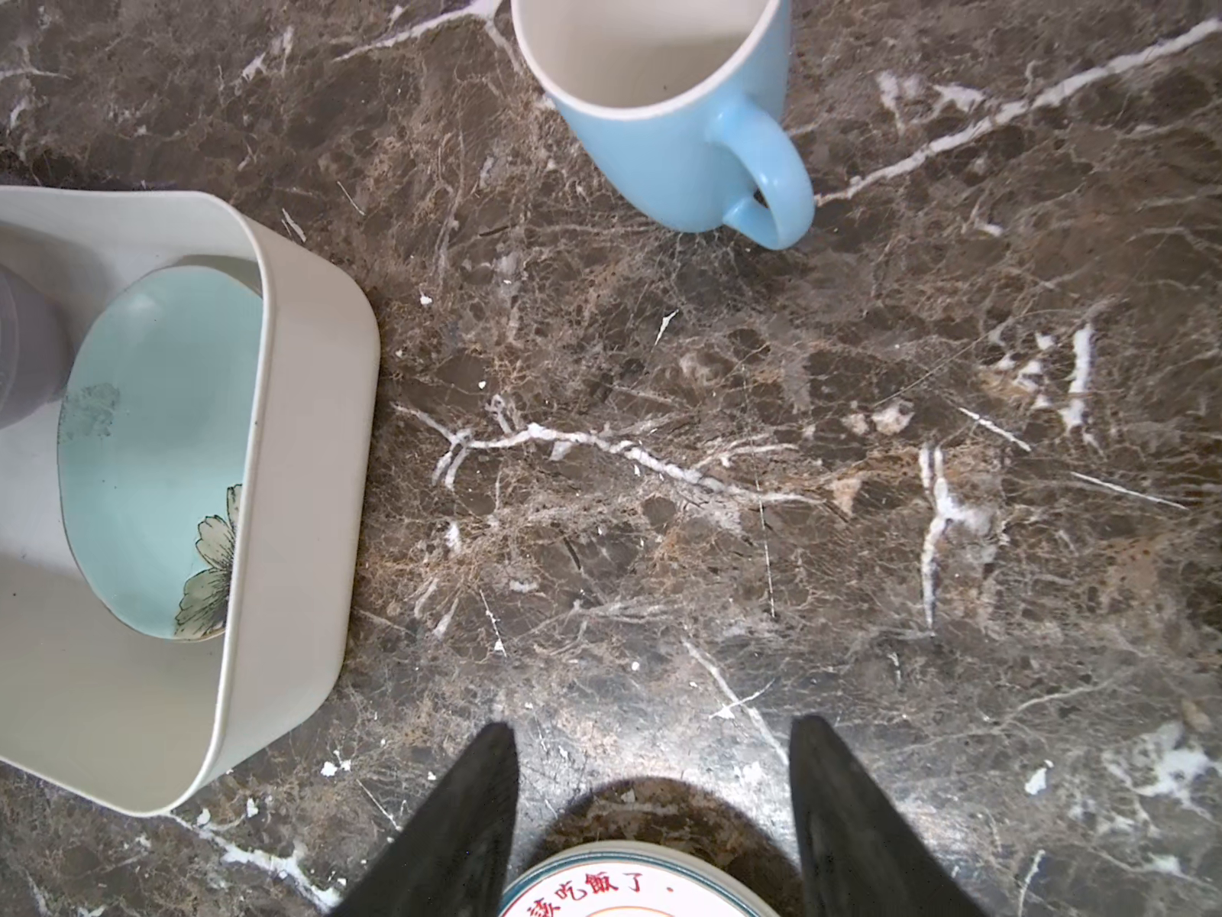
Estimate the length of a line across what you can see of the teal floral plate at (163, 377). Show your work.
Physical size ≈ 19.7 cm
Opposite edges: (129, 626), (175, 267)
Size in the image = sqrt((175 - 129)^2 + (626 - 267)^2) = 362 px
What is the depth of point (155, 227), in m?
0.268
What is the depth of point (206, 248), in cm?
29.1
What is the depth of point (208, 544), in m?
0.302
